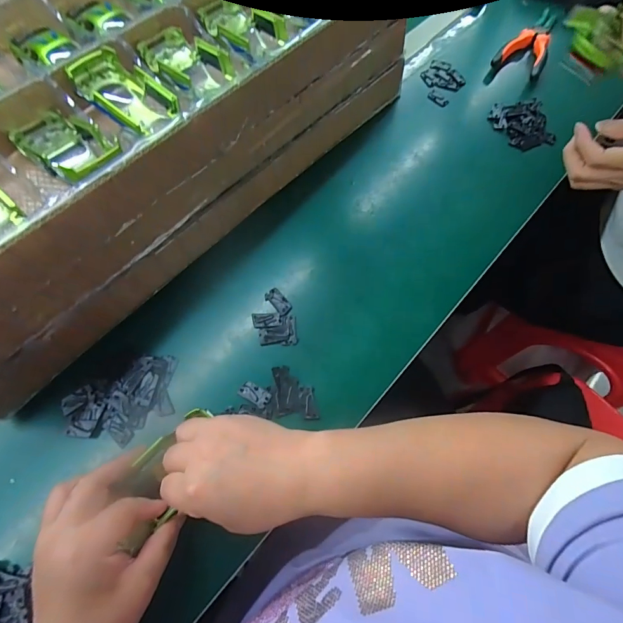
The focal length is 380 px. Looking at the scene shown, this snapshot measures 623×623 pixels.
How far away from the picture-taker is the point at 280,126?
0.42 metres

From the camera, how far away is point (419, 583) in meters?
0.21

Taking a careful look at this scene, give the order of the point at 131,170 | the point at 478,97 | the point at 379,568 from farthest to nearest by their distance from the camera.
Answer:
the point at 478,97
the point at 131,170
the point at 379,568

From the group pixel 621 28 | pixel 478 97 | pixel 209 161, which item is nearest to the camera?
pixel 209 161

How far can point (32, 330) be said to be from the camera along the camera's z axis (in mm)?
323

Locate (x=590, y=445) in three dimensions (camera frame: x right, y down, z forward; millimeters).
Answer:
(187, 90, 253)

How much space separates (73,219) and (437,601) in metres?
0.35

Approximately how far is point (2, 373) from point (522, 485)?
1.393 ft

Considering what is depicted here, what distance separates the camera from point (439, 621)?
18.7 centimetres

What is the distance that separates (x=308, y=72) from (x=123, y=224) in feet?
0.83

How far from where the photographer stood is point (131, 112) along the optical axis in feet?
1.25

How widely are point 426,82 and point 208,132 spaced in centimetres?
39.7

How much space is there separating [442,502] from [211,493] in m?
0.16

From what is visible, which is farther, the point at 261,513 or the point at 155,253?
the point at 155,253

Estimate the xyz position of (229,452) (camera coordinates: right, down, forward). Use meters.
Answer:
(-0.060, 0.103, 0.276)

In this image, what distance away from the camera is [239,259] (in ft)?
1.58

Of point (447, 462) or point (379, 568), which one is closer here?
point (379, 568)

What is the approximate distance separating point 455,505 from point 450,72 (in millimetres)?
602

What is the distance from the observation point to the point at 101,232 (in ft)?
1.04

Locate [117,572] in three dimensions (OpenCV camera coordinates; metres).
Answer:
(-0.136, 0.184, 0.266)

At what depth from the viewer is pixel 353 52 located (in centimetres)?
44.2

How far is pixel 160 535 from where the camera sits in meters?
0.30

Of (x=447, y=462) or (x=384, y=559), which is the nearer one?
(x=384, y=559)
